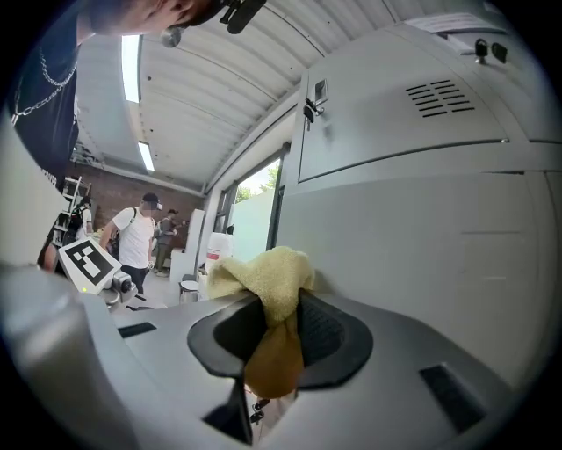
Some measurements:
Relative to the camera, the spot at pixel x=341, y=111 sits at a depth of 6.3 in.
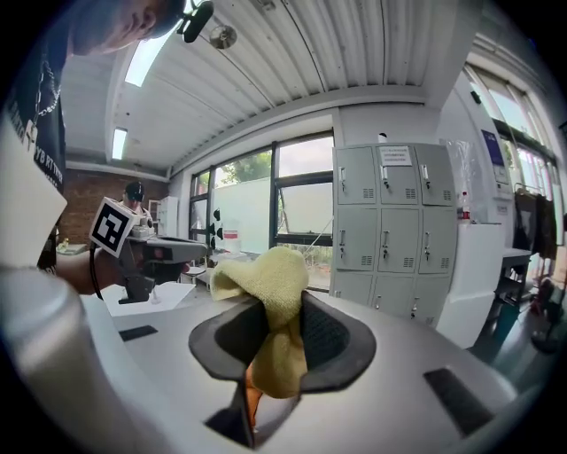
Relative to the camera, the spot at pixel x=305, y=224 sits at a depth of 76.5 in.
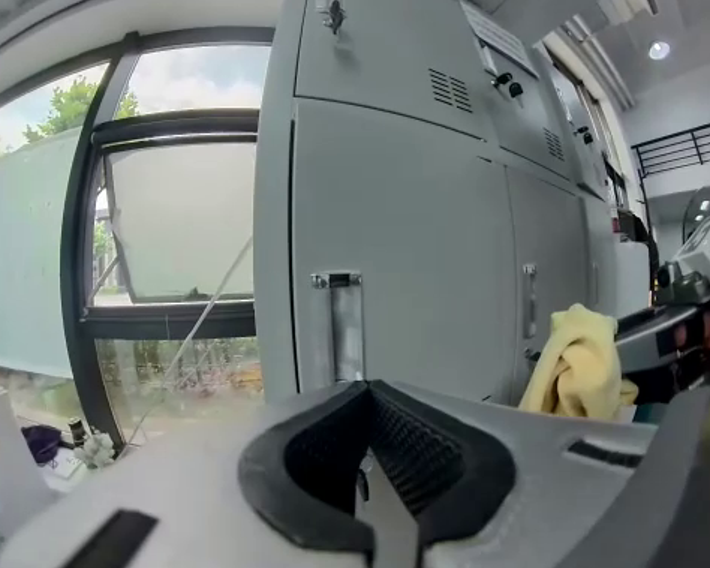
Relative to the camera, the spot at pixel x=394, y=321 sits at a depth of 8.1 in.
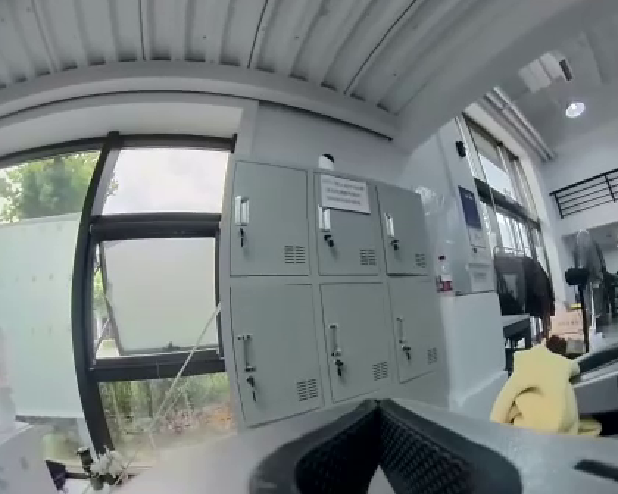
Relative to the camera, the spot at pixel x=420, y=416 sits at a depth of 2.6 in.
